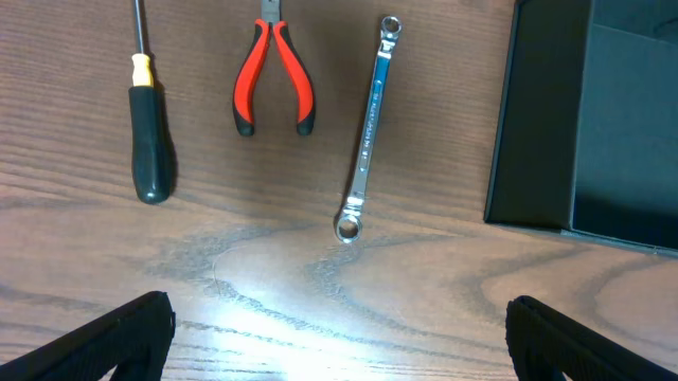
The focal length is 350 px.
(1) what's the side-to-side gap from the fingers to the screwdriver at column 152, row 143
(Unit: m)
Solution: Roughly 0.12 meters to the left.
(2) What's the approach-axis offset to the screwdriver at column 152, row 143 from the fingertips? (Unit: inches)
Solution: About 5 inches, forward only.
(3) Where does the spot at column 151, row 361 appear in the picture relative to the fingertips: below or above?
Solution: The spot at column 151, row 361 appears below the fingertips in the picture.
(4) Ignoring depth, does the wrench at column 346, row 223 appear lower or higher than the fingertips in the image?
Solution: The wrench at column 346, row 223 is higher in the image.
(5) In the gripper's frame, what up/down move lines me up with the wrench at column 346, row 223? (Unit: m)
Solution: It's 0.06 meters down in the gripper's frame.
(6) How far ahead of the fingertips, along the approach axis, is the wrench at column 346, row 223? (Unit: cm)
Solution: 14 centimeters from the fingertips.
